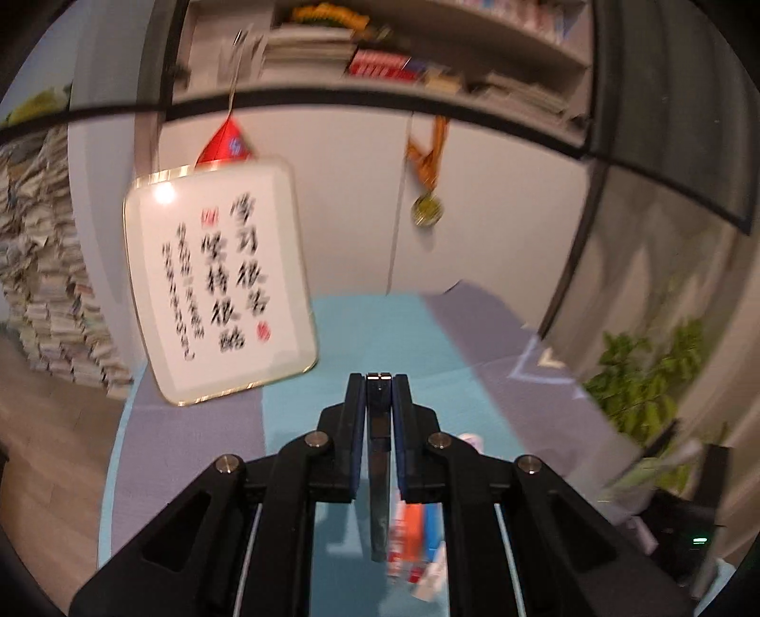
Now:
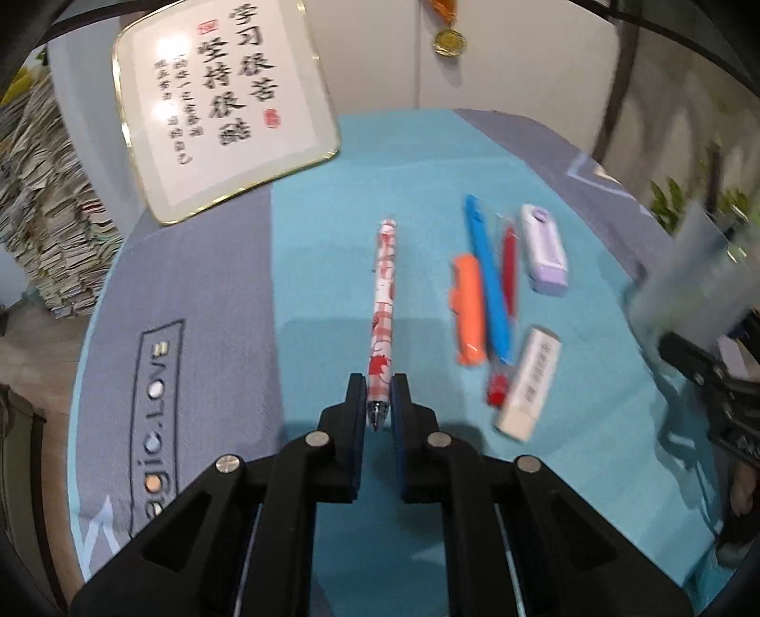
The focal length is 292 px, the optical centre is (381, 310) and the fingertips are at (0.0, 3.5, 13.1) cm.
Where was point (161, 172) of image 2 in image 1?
[168, 360]
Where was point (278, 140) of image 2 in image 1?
[268, 352]
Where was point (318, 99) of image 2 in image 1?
[302, 315]
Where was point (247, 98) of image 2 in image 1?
[243, 310]
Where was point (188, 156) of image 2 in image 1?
[192, 352]
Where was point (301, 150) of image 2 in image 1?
[286, 363]
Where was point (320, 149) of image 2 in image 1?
[302, 363]
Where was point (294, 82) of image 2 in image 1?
[283, 298]
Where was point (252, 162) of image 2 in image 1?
[246, 369]
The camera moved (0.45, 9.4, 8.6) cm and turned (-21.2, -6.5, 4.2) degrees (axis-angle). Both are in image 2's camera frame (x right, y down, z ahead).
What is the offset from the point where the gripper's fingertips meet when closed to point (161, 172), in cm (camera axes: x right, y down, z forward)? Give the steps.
In image 1: (168, 360)
Lens distortion: too large to triangulate
Depth ≈ 18.0 cm
Right of the camera ≈ -19.3 cm
Down from the camera ≈ -12.1 cm
From the fingertips = (right, down, depth) − fingertips = (-19.3, -12.1, 18.0) − (0.0, 3.5, 13.1) = (-19.3, -15.6, 4.9) cm
Between the fingers? no
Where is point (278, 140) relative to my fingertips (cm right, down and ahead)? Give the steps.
In image 1: (268, 352)
Lens distortion: too large to triangulate
Depth ≈ 21.9 cm
Right of the camera ≈ -9.3 cm
Down from the camera ≈ -15.3 cm
From the fingertips = (right, down, depth) − fingertips = (-9.3, -15.3, 21.9) − (0.0, 3.5, 13.1) = (-9.3, -18.8, 8.8) cm
Between the fingers? no
